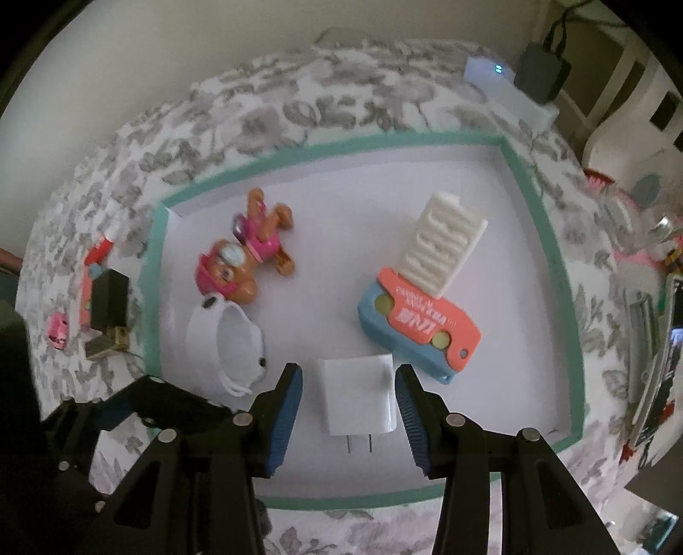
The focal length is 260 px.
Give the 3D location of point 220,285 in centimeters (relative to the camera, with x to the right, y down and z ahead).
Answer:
(-7.5, -0.9, 14.3)

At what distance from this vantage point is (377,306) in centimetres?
14.5

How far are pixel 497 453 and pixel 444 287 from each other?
0.091 meters

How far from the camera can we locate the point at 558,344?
0.456 feet

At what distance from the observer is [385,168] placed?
185 millimetres

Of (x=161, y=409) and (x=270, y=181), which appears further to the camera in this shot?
(x=270, y=181)

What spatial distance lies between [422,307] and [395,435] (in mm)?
82

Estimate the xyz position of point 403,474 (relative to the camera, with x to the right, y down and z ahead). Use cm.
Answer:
(3.8, 11.4, 14.2)

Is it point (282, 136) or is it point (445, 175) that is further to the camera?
point (282, 136)

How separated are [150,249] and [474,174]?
269 mm

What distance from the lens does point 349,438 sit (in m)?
0.151

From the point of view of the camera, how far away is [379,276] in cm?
14.7

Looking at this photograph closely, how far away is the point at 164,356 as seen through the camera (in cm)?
16.7

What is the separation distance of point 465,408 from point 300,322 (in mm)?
122

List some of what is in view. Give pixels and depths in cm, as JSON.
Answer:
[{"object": "white plug charger", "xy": [356, 395], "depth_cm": 13.0}, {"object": "blue-and-coral box", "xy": [420, 325], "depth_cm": 13.8}, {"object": "white comb", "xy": [444, 243], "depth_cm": 12.3}, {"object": "white bear-shaped cup", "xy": [234, 341], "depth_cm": 15.2}]

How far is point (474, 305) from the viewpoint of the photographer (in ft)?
0.519

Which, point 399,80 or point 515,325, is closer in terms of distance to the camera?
point 515,325

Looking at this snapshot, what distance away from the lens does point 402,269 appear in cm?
14.1
